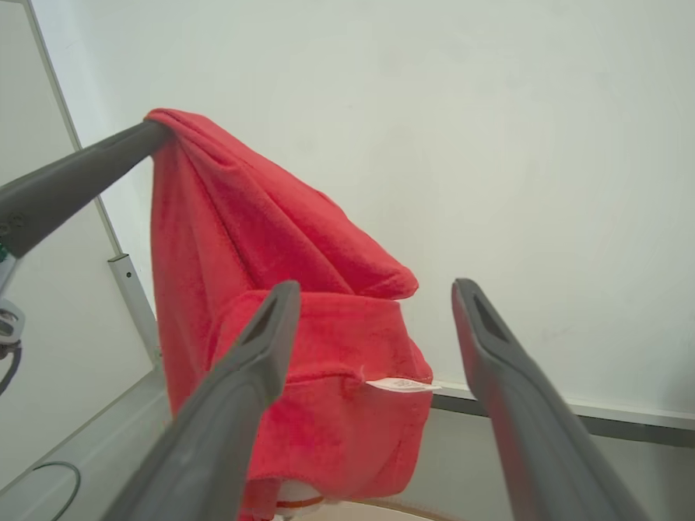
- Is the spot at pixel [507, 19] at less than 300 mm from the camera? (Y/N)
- N.
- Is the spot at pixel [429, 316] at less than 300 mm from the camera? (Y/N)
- N.
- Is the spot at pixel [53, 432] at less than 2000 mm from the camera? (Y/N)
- Y.
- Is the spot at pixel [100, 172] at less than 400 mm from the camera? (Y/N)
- Y.
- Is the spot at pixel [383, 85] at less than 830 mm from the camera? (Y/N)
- Y.
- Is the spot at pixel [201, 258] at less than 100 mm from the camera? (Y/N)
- N.
